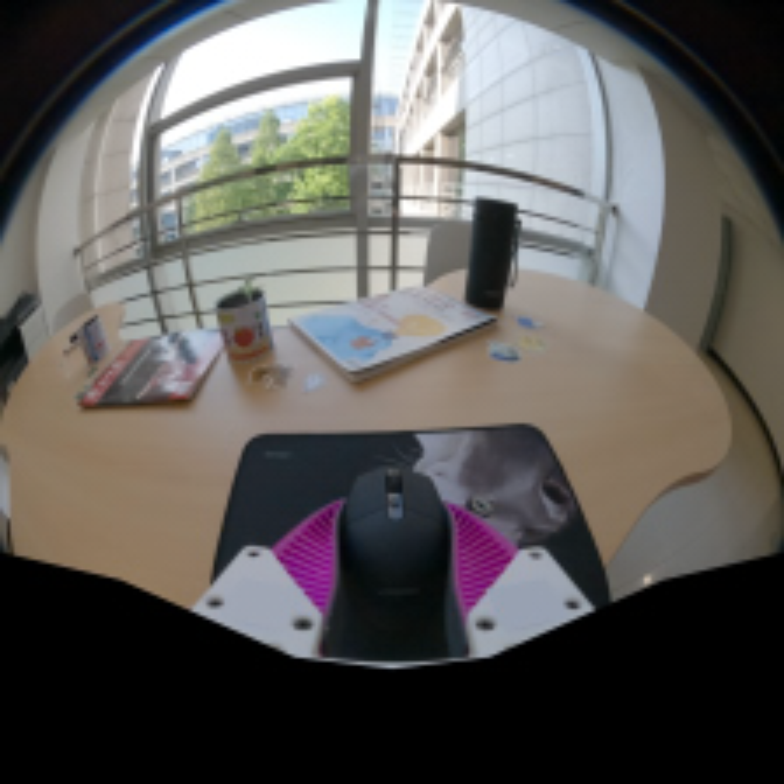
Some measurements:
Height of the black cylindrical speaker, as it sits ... 20 centimetres.
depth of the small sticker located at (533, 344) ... 45 centimetres.
